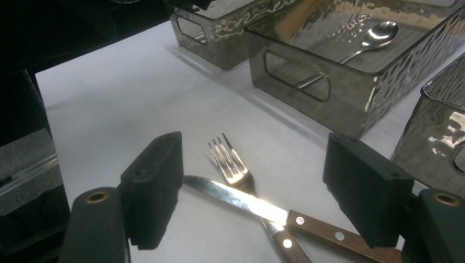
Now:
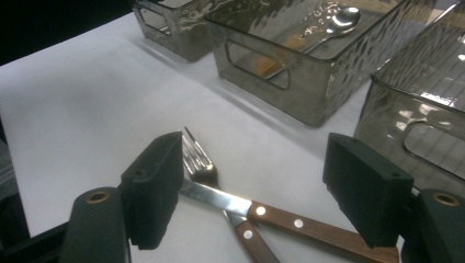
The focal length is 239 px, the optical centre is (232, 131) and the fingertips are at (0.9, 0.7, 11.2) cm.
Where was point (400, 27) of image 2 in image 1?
[444, 42]
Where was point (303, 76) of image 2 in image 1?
[344, 88]
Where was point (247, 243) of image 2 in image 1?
[286, 252]
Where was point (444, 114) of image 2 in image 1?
out of view
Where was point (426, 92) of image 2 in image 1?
out of view
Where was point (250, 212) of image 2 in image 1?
[289, 221]
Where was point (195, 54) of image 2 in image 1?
[229, 62]
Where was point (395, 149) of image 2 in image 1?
[441, 166]
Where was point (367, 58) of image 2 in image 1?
[410, 72]
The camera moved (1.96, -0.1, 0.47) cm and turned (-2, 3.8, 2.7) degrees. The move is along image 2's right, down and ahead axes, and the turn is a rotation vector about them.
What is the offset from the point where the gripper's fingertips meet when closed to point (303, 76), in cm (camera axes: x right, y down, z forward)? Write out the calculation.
In image 1: (344, 88)
Lens distortion: small
Without the rotation = (344, 88) rotated by (2, -3.8, -2.7) degrees = (324, 76)
Parallax in x = 324 - 303 = 21 px
Pixels from centre = 324 - 232 = 92 px
Depth = (focal length * move right - pixels from centre * move ahead) / parallax = (239 * 1.96 - 92 * 0.47) / 21 = (468.44 - 43.24) / 21 = 425.2 / 21 = 20.2 cm
Right of the camera = (x - centre x) * depth / focal length = (303 - 232) * 20.2 / 239 = 6.0 cm
Down from the camera = (y - centre y) * depth / focal length = (76 - 131) * 20.2 / 239 = -4.6 cm
From the fingertips = (right, down, depth) - fingertips = (6.0, -4.6, 20.2) - (0.9, 0.7, 11.2) = (5.1, -5.3, 9.0) cm
Is that point where the fingertips would close? no
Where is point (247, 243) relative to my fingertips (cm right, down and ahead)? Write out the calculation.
In image 1: (286, 252)
Lens distortion: small
Without the rotation = (286, 252) rotated by (2, -3.8, -2.7) degrees = (274, 238)
Parallax in x = 274 - 247 = 27 px
Pixels from centre = 274 - 232 = 42 px
Depth = (focal length * move right - pixels from centre * move ahead) / parallax = (239 * 1.96 - 42 * 0.47) / 27 = (468.44 - 19.74) / 27 = 448.7 / 27 = 16.6 cm
Right of the camera = (x - centre x) * depth / focal length = (247 - 232) * 16.6 / 239 = 1.0 cm
Down from the camera = (y - centre y) * depth / focal length = (243 - 131) * 16.6 / 239 = 7.8 cm
From the fingertips = (right, down, depth) - fingertips = (1.0, 7.8, 16.6) - (0.9, 0.7, 11.2) = (0.1, 7.1, 5.4) cm
Is that point where the fingertips would close? no
